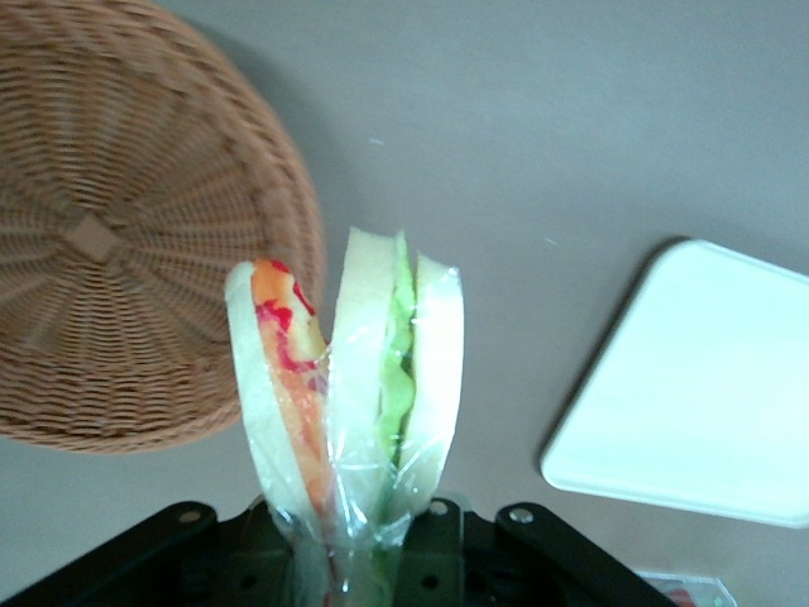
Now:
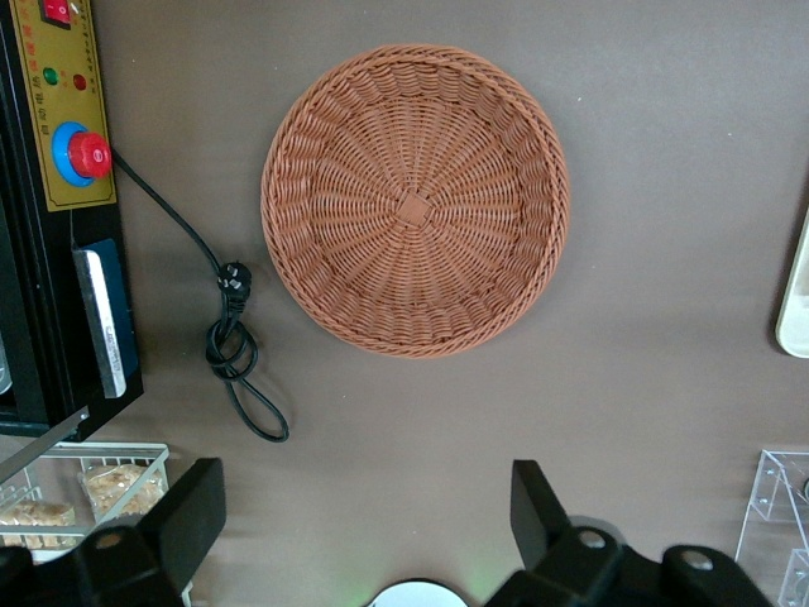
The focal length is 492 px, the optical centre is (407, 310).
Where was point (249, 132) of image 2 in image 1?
out of view
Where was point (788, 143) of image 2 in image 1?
[606, 265]
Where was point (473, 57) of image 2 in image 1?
[182, 38]
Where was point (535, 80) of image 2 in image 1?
[312, 93]
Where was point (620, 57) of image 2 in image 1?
[438, 98]
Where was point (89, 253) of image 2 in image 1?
out of view
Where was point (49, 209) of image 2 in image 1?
out of view
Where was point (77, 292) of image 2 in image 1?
out of view
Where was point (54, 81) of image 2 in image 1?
out of view
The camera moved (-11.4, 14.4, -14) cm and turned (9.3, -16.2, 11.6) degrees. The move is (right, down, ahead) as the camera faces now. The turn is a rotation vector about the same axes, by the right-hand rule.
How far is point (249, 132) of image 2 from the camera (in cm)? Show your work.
Same point in image 1: out of view, so can't triangulate
Depth ≈ 50.2 cm
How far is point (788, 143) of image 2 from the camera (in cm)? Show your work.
Same point in image 1: (606, 265)
Lens distortion: small
Corrected for the turn = (606, 265) rotated by (-9.3, 16.2, -11.6) degrees = (783, 283)
Shift in y = 283 - 143 = 140 px
Pixels from centre = 283 - 310 = -27 px
Depth = (focal length * move down - pixels from centre * move ahead) / shift = (492 * 14.4 - (-27) * (-14)) / 140 = (7084.8 - 378) / 140 = 6706.8 / 140 = 47.9 cm
